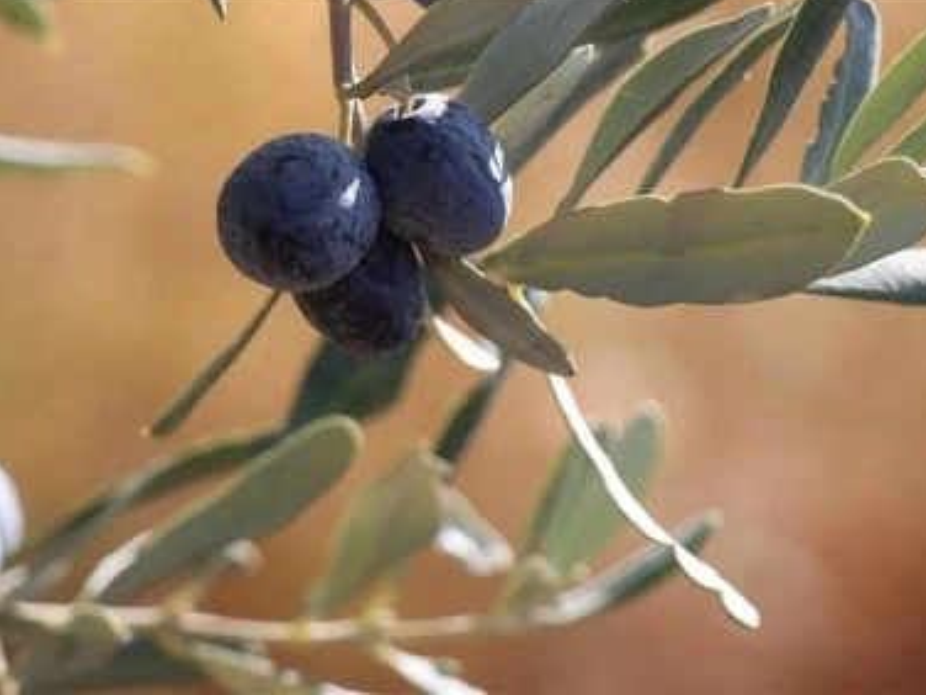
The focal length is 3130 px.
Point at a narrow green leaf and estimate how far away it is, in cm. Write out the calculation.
Location: (690, 245)
Endpoints: (483, 264), (868, 220)
Size in pixels = √((868 − 483)² + (264 − 220)²) = 388 px
Real size ≈ 4.6 cm
Distance from the camera = focal length × real size / size in pixels = 3130 × 4.6 / 388 = 37.1 cm
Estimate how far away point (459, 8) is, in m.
0.370
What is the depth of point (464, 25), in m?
0.372
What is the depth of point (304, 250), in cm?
36.6
